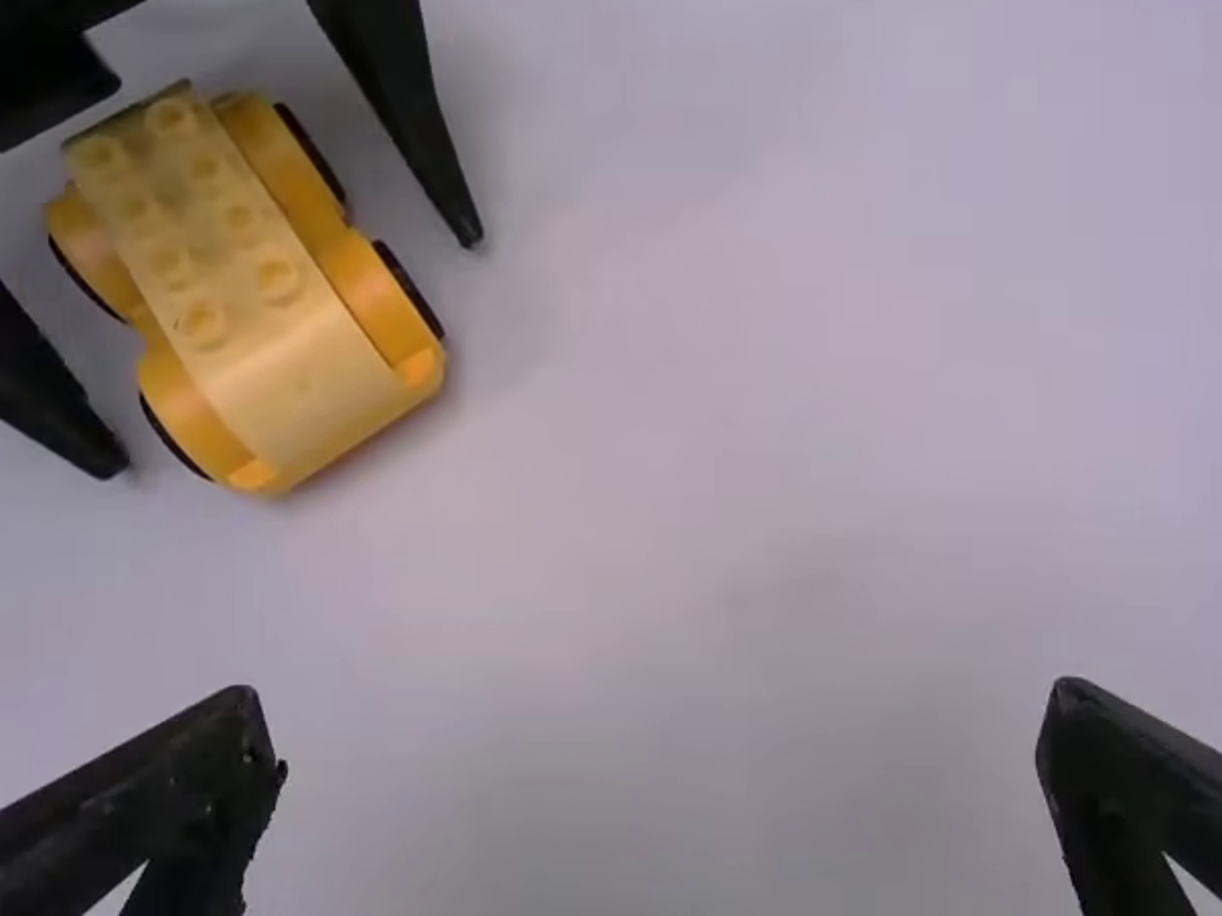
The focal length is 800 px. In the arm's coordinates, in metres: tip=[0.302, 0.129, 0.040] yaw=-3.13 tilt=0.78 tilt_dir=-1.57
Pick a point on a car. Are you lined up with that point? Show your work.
Car: at (254, 288)
Spot straight below the gripper: (656, 722)
Gap right in the picture ≈ -0.079 m
Gap up in the picture ≈ 0.082 m
Picture right, in the arm's axes = (cos(yaw), sin(yaw)) = (cos(-3.13), sin(-3.13)) = (-1.000, -0.012)
Picture up, in the arm's axes = (-sin(yaw), cos(yaw)) = (0.012, -1.000)
Move = gap right × picture right + gap up × picture up = -0.079 × (-1.000, -0.012) + 0.082 × (0.012, -1.000) = (0.080, -0.081) m
New position = tip + move = (0.302, 0.129) + (0.080, -0.081) = (0.382, 0.048) m
Distance to move = √(0.080² + (-0.081)²) = 0.114 m
Lined up (within 0.02 m)? 0.114 ≥ 0.02, so no
